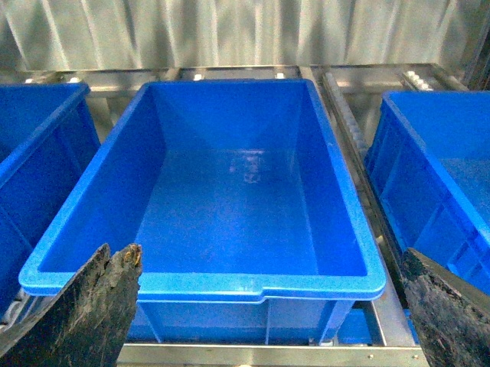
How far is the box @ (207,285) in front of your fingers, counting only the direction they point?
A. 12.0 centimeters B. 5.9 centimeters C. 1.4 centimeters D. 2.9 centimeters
A
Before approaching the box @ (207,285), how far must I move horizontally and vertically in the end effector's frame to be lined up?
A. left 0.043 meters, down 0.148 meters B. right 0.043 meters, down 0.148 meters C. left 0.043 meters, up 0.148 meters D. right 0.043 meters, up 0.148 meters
A
